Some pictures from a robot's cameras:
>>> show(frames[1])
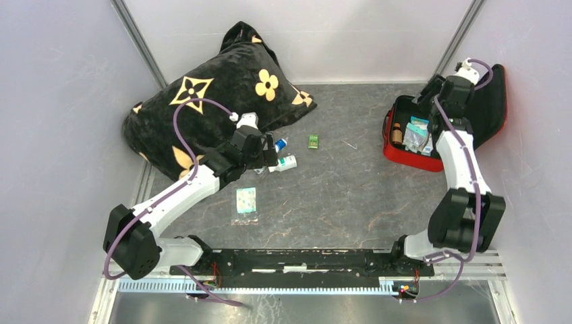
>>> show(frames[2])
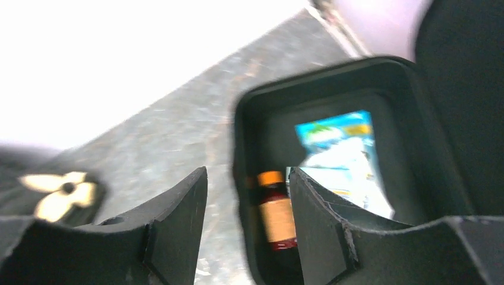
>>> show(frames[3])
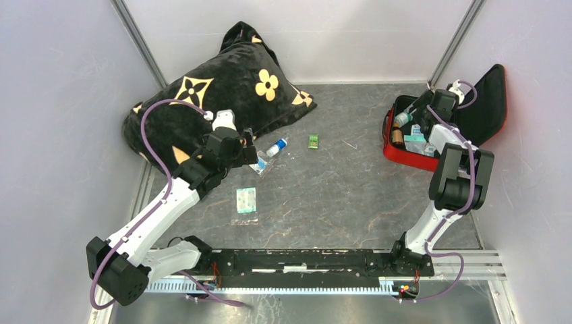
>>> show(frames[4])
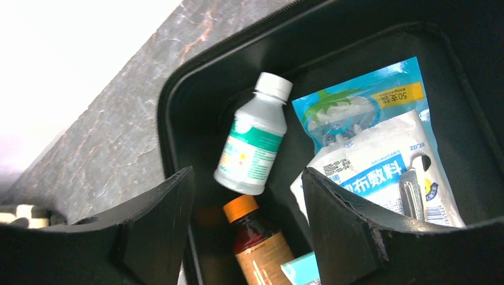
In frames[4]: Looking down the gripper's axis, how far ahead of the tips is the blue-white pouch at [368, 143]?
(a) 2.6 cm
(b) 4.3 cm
a
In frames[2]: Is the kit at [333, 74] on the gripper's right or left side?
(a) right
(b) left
a
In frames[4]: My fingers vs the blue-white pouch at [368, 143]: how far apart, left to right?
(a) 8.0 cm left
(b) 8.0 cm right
b
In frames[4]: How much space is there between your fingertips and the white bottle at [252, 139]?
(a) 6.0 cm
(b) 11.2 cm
a
